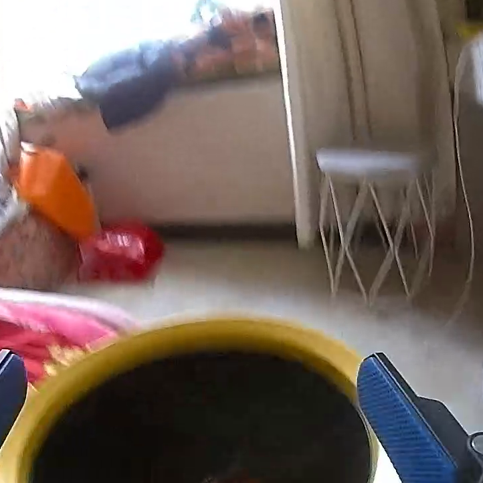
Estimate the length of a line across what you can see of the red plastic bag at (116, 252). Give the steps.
Physical size: about 35.3 cm
Opposite edges: (79, 252), (163, 252)
Size in the image = 163 - 79 = 84 px
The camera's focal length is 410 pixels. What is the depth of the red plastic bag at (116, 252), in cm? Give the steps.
Depth = focal length * physical size / size in the image = 410 * 35.3 / 84 = 172.3 cm
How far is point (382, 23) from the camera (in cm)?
104.5
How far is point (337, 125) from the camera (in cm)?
122.2
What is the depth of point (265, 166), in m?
1.530
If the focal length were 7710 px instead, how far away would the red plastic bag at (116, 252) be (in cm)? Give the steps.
Depth = focal length * physical size / size in the image = 7710 * 35.3 / 84 = 3240.0 cm
